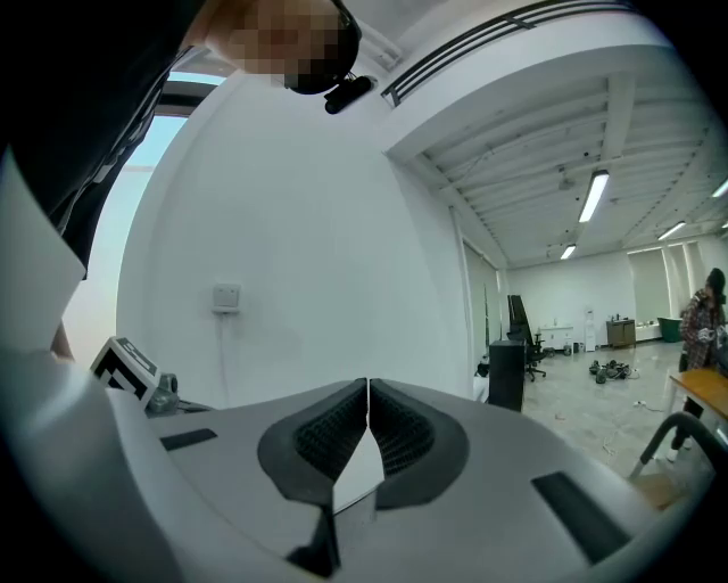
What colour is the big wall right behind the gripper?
White
The surface at [224, 304] — depth? Use cm.
It's roughly 42.4 centimetres from the lens.
How far away from the viewer does the surface at [316, 231] sit? Use cm.
The depth is 67.9 centimetres.
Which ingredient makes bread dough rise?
Yeast
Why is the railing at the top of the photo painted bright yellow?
The railing isn't yellow; it is dark, close to black.
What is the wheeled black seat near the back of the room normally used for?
It is normally used for sitting on, usually at a desk.
If you measured from the camera, would the surface at [453, 241] or the wall switch at [225, 298] be closer?
Going with the wall switch at [225, 298].
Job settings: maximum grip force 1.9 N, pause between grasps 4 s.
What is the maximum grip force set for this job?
The maximum grip force is set to 1.9 N.
what depth is the surface at [423, 371] at
Use cm.
Around 104.5 centimetres.
